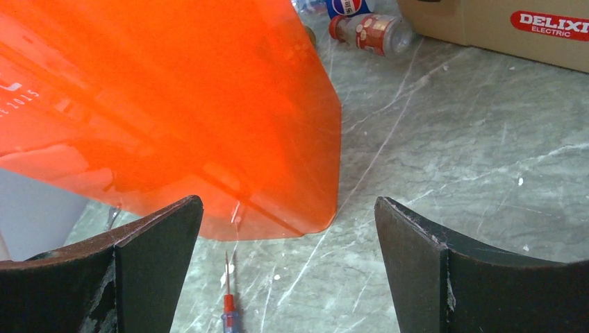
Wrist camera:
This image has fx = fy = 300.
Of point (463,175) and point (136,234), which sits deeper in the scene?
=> point (463,175)
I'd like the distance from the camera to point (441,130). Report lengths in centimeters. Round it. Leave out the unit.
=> 37
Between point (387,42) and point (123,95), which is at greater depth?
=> point (387,42)
